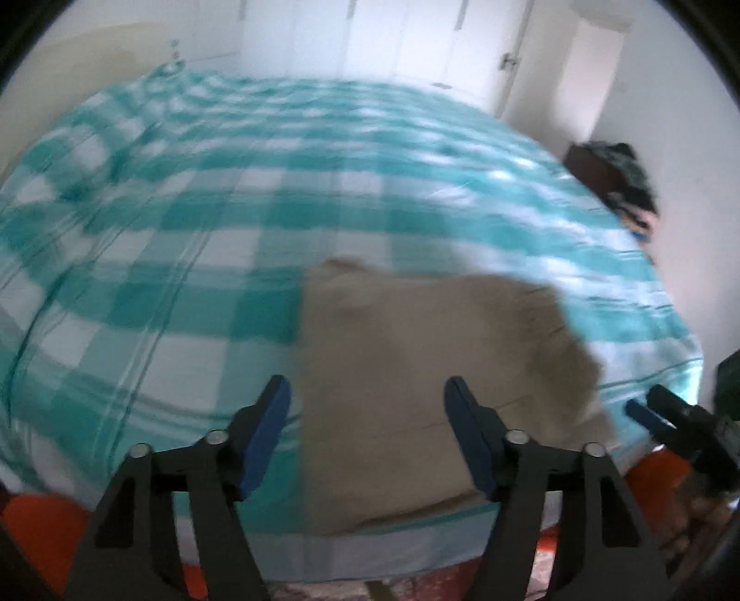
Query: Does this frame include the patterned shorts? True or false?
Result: False.
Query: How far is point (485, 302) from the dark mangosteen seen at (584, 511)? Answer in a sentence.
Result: I can't find the dark mangosteen in this picture.
